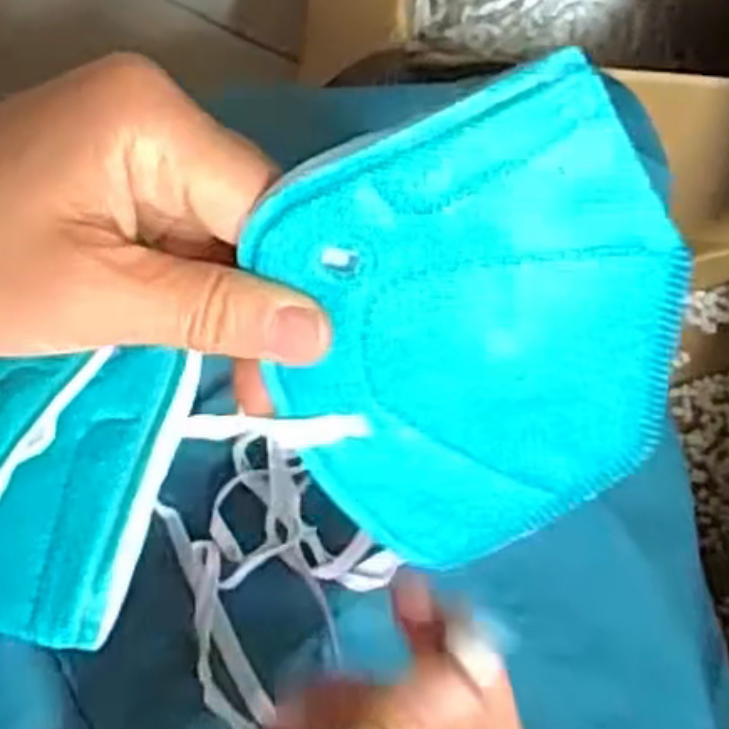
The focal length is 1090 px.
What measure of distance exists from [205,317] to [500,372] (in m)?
0.072

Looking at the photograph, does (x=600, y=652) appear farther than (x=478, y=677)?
Yes

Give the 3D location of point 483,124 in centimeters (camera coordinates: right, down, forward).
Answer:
(2.6, -5.2, 23.2)

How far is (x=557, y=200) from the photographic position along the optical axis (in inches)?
9.53

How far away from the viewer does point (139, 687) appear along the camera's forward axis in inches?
15.66

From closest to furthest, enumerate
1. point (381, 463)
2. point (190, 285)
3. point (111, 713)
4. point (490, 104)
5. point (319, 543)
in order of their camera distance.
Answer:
point (490, 104) → point (190, 285) → point (381, 463) → point (111, 713) → point (319, 543)

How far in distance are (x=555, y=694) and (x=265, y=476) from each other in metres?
0.146

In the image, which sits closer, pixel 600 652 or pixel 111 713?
pixel 111 713

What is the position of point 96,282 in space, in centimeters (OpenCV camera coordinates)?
(-6.1, -1.9, 24.5)

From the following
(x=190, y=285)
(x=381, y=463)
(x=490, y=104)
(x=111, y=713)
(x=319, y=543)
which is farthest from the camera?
(x=319, y=543)

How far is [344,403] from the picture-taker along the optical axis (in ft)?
0.901

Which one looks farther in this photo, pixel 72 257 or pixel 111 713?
pixel 111 713

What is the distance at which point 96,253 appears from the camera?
24.6 cm

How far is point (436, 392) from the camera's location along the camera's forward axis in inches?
10.66

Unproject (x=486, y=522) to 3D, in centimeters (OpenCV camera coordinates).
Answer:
(3.2, 4.0, 29.5)

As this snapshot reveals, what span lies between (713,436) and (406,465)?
71.1cm

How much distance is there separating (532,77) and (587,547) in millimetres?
286

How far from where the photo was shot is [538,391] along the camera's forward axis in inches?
10.62

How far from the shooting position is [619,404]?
0.271m

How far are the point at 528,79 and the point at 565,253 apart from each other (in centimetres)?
4.2

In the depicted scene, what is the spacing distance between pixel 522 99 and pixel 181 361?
10.2cm

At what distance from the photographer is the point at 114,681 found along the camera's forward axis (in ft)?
1.293

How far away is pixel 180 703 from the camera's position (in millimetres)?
403
